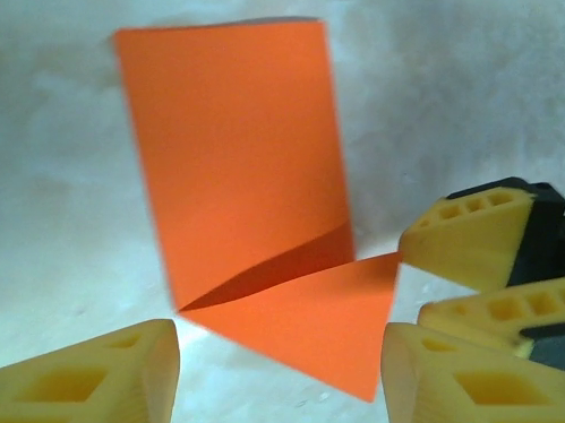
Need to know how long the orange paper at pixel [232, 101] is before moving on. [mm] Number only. 153
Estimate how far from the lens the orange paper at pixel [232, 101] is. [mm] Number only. 168
